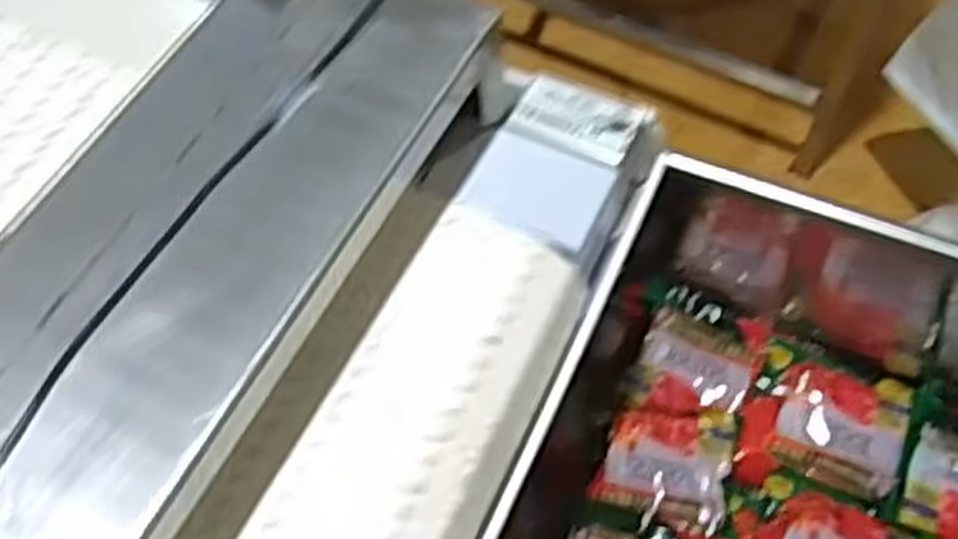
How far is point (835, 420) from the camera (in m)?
0.86
